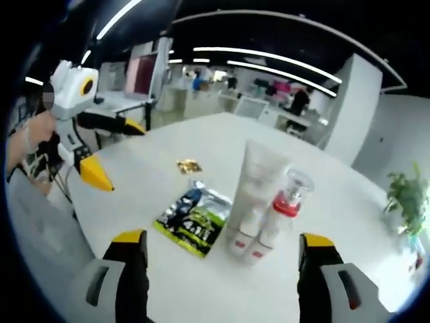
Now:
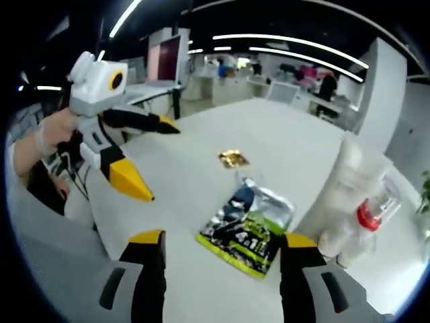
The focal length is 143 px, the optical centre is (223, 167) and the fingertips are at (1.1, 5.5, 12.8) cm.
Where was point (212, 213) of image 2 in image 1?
[167, 206]
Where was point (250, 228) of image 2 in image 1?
[196, 219]
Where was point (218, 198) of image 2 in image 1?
[172, 196]
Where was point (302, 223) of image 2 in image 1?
[232, 212]
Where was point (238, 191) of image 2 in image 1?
[189, 191]
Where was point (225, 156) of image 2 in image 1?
[183, 164]
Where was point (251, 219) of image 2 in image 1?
[197, 212]
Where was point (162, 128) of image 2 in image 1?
[128, 130]
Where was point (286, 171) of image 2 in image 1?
[234, 177]
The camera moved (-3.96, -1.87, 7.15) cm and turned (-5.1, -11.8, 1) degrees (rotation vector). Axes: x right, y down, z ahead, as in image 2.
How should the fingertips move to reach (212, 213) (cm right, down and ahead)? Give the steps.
In image 1: (167, 206)
Lens distortion: too large to triangulate
Estimated depth: about 23.4 cm
Right of the camera: about -1.8 cm
Down from the camera: about 7.8 cm
From the fingertips = (right, down, depth) - fingertips = (-1.8, 7.8, 23.4) - (1.1, 5.5, 12.8) = (-2.9, 2.3, 10.6) cm
Between the fingers? no
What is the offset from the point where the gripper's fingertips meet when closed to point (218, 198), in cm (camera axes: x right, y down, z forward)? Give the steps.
In image 1: (172, 196)
Lens distortion: too large to triangulate
Estimated depth: about 26.0 cm
Right of the camera = (x - centre x) * depth / focal length = (218 - 223) * 26.0 / 143 = -0.9 cm
Down from the camera = (y - centre y) * depth / focal length = (198 - 167) * 26.0 / 143 = 5.6 cm
From the fingertips = (right, down, depth) - fingertips = (-0.9, 5.6, 26.0) - (1.1, 5.5, 12.8) = (-2.0, 0.1, 13.2) cm
Between the fingers? no
